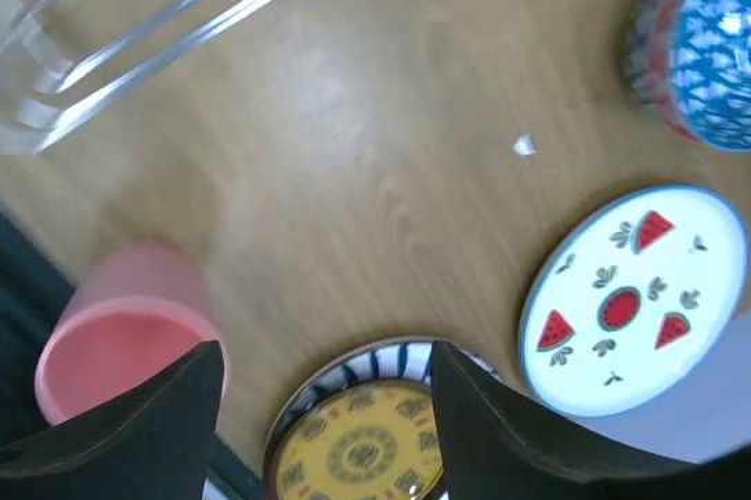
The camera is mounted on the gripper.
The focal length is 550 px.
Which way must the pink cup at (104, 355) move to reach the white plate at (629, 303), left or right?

Right

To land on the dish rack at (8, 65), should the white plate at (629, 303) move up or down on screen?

Up

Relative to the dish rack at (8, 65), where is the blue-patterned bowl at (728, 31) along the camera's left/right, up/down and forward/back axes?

Right by 392 mm, up by 41 mm, forward by 52 mm

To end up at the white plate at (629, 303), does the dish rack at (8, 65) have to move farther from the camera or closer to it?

Farther

